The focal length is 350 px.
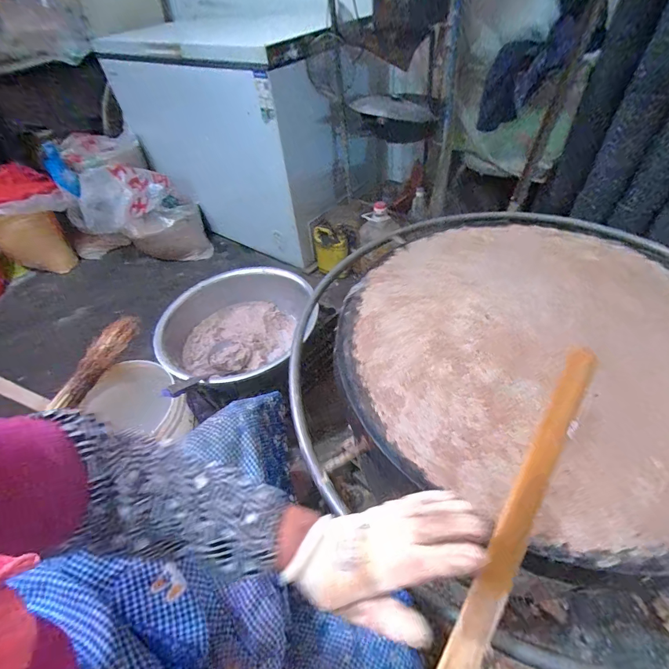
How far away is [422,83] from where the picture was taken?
1.31 meters

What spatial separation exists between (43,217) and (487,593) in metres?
2.50

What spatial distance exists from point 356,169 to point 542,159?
708 millimetres

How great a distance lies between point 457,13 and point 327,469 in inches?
46.20

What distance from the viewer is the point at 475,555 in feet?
0.86

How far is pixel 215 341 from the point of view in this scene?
0.97m

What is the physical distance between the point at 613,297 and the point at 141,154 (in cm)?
223.6

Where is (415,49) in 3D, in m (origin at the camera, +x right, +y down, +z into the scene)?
(0.266, -0.939, 1.167)

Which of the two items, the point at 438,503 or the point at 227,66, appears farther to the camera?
the point at 227,66

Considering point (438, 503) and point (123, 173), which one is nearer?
point (438, 503)

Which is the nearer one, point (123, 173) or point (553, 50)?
point (553, 50)

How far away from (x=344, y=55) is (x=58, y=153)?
1.83 metres

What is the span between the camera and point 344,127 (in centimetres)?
133.3

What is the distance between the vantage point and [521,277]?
65.5cm

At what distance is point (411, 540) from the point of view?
0.933 feet

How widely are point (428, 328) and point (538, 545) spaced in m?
0.32

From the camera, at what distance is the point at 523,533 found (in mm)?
295

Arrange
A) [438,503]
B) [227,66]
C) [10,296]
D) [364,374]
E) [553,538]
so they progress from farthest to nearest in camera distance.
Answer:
[10,296]
[227,66]
[364,374]
[553,538]
[438,503]

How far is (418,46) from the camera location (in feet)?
3.78

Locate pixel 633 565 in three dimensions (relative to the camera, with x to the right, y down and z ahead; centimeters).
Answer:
(30.6, 23.6, 36.2)

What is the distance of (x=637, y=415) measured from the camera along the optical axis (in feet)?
1.54

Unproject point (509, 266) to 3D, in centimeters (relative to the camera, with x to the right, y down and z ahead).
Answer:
(33.4, -12.9, 67.5)

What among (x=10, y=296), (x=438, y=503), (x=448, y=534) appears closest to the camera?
(x=448, y=534)
